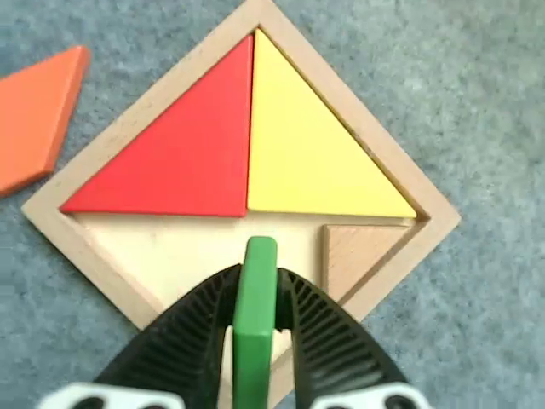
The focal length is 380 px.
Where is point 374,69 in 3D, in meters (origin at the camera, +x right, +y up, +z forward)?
(0.038, 0.056, 0.159)

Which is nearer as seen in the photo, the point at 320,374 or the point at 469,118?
the point at 320,374

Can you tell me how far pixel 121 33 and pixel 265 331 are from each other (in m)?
0.12

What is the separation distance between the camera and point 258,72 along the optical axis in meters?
0.15

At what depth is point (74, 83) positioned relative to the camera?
140mm

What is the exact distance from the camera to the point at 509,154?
6.53 inches

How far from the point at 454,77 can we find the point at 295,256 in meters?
0.10

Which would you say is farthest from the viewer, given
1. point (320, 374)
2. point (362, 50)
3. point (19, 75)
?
point (362, 50)

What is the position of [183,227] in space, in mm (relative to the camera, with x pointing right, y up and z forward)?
(-38, -9, 149)

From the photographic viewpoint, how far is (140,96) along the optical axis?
14.8cm

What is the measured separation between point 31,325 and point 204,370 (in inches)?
3.99

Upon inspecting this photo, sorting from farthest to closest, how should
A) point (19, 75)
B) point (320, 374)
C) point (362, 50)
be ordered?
1. point (362, 50)
2. point (19, 75)
3. point (320, 374)

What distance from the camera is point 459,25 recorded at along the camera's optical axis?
16.2 cm

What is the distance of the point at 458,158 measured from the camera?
0.16 m

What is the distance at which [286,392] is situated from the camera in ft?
0.50

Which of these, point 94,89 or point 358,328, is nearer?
point 358,328

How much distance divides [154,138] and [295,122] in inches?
2.09

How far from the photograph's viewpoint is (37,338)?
14.6 cm

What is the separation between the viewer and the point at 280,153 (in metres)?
0.15

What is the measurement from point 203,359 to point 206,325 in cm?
1.1

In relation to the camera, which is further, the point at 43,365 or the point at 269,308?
the point at 43,365

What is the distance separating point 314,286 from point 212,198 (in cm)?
5.5

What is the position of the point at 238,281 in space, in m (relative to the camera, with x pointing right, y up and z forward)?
(-0.013, -0.023, 0.115)
